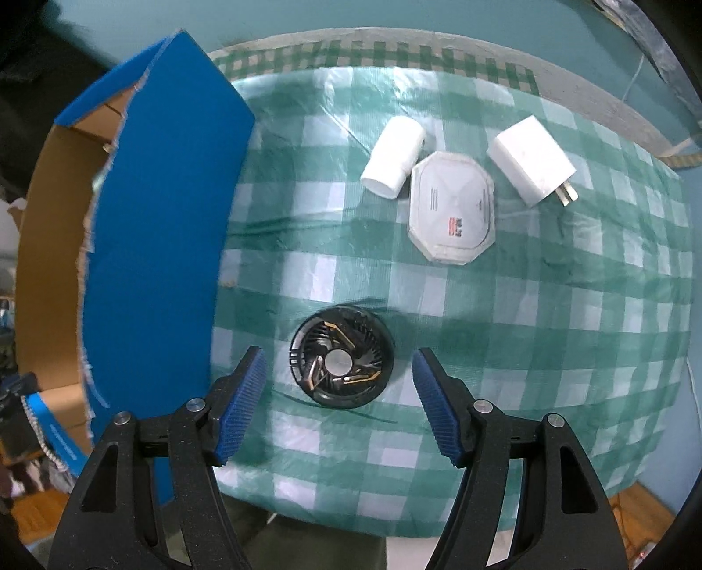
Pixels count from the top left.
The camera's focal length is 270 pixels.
Operator: If the gripper picked up the box at (123, 234), would it bring it closer to the camera or farther from the camera to place it at the cloth at (569, 319)?
Robot: farther
Operator: Against the box at (123, 234), is the fan down or up in the picture?
Robot: down
Operator: quick one: does the box at (123, 234) move right or left to get to the cloth at (569, 319)?
Robot: right
Operator: Compared with 10 centimeters, is the fan narrower?
Robot: yes
